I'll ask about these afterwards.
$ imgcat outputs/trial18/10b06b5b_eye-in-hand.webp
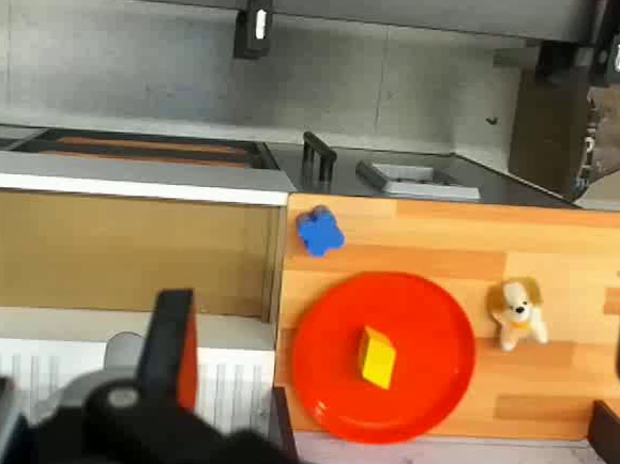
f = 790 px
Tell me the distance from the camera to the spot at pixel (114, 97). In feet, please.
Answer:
4.1
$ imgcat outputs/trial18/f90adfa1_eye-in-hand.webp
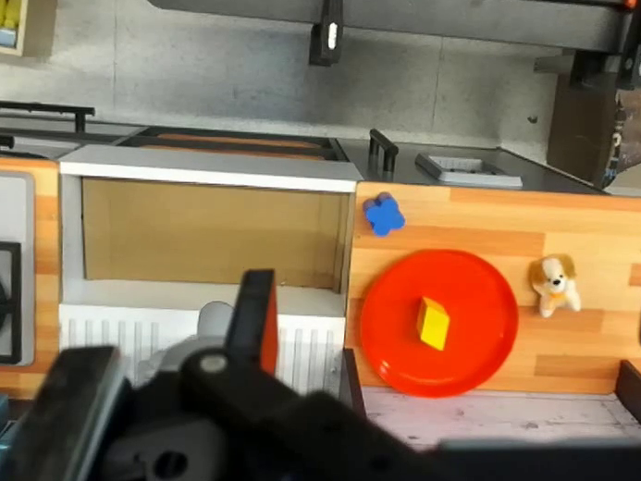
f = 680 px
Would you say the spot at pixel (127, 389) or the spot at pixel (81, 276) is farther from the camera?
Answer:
spot at pixel (81, 276)
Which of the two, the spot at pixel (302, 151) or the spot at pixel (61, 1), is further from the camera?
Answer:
spot at pixel (61, 1)
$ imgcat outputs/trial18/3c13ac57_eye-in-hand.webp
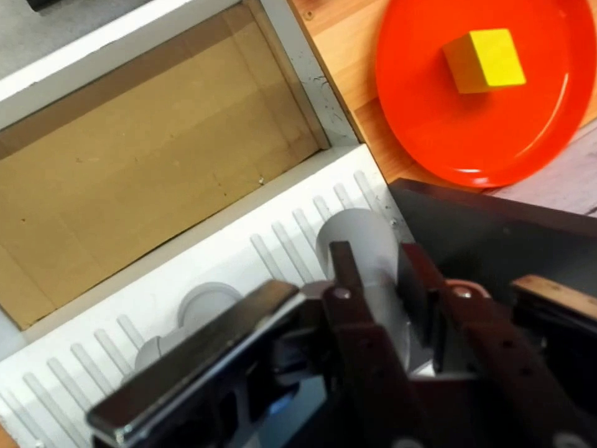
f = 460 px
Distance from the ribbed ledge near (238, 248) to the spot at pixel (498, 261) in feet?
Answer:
0.6
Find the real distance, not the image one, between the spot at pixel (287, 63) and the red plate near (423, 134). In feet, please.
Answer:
0.5
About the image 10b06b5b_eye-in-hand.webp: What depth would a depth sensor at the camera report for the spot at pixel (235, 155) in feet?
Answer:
3.4
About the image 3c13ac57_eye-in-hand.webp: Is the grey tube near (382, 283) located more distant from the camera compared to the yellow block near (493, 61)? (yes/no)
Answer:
No.
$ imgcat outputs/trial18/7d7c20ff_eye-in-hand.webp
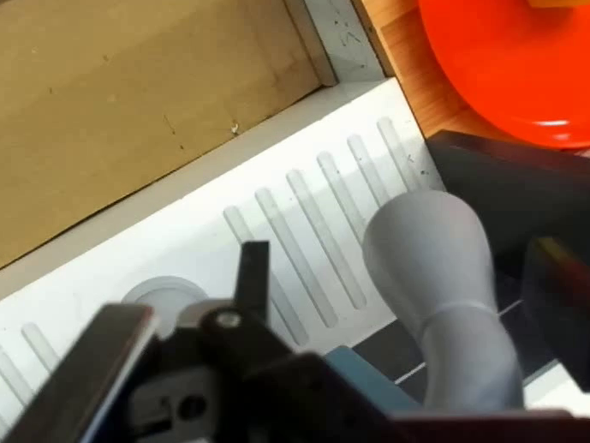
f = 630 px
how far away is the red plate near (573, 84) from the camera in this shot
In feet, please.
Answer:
1.1
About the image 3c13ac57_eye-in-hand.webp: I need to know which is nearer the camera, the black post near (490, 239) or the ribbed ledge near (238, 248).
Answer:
black post
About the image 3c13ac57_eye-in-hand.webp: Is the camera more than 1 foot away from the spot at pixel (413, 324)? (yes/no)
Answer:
No.
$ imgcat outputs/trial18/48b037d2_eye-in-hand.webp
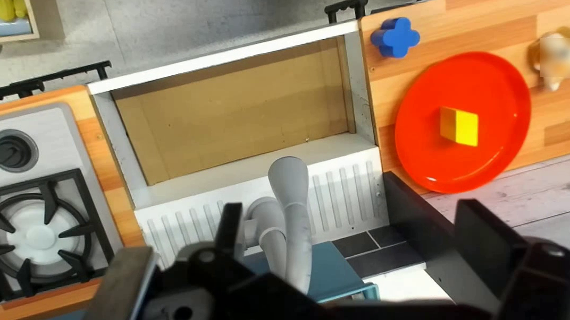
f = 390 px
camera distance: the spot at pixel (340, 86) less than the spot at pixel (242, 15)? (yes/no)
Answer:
Yes.
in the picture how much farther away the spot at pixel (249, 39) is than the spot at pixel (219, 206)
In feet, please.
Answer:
1.5
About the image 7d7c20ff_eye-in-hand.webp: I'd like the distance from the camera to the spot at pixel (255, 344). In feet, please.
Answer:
0.4
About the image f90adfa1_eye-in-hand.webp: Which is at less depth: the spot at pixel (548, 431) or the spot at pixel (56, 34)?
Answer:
spot at pixel (548, 431)
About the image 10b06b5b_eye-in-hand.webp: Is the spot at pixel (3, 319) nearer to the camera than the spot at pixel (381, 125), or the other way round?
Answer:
spot at pixel (3, 319)
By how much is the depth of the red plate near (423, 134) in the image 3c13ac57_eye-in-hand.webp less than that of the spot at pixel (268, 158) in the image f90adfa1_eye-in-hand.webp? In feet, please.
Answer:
1.8
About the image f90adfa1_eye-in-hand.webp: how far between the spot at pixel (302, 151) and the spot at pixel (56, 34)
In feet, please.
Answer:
1.9
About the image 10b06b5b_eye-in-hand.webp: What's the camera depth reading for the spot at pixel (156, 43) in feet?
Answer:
4.1
